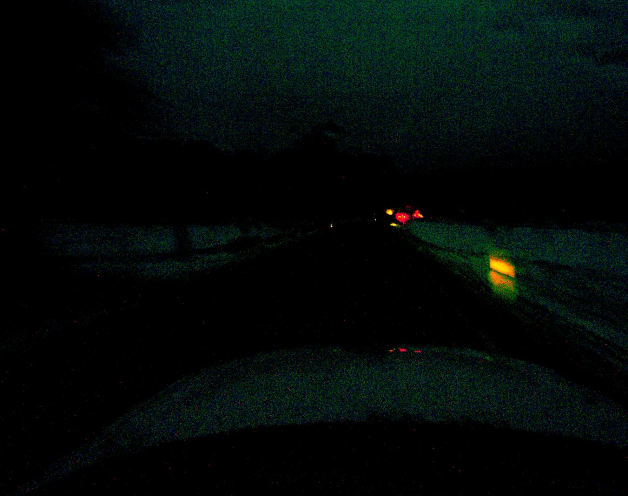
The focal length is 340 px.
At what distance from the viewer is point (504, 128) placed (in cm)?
538

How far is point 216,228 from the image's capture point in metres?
34.5

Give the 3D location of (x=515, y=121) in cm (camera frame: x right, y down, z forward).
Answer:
(355, -221, 537)

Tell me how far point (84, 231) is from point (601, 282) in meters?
12.1

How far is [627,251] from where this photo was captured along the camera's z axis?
57.7ft

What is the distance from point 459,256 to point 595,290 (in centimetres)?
630

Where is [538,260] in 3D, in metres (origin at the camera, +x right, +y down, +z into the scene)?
(9.25, 0.53, 12.89)

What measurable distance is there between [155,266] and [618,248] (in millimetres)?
25604

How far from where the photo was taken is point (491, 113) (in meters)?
5.44

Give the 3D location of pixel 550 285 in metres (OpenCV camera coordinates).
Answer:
(6.19, 0.99, 8.22)

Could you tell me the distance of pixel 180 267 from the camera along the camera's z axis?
11.5m

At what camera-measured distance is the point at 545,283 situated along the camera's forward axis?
850cm

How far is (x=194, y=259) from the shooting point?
44.2 feet

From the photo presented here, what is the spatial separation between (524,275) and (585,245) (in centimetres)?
1742

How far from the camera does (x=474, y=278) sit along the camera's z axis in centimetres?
787

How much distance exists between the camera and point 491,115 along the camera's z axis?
17.9ft

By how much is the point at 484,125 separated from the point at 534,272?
707cm

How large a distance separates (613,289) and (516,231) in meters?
4.69
